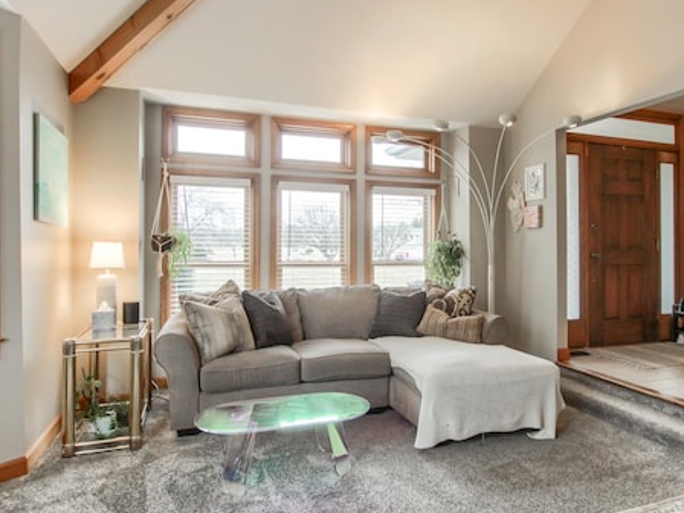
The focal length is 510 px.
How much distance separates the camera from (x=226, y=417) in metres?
2.83

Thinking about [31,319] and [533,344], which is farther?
[533,344]

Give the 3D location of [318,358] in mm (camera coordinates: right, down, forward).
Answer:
(-157, 710, 3660)

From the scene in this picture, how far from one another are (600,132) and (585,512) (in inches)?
158

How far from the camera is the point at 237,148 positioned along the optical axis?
4.91 meters

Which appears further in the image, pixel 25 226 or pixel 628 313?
pixel 628 313

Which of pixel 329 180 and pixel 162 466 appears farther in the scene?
pixel 329 180

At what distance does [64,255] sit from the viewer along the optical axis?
3820 mm

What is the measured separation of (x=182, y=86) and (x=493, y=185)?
3075mm

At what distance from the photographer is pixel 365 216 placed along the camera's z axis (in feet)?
17.1

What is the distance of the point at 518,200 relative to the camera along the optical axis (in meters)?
4.92

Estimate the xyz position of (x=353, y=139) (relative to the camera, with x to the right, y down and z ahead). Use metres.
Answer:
(0.13, -1.19, 5.17)

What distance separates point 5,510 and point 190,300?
170cm

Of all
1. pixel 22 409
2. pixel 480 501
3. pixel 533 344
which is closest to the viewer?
pixel 480 501

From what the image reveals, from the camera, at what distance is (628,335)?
5.28 m

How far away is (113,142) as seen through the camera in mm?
4124

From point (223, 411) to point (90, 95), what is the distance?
2.66 m

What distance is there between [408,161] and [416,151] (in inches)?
5.5

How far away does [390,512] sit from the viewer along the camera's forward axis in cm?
241

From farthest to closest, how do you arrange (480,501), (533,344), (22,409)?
(533,344) > (22,409) > (480,501)

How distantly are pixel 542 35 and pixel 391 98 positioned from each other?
55.9 inches

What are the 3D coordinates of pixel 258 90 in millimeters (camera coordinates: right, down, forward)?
(-690, -1397, 4324)

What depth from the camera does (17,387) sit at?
292 cm
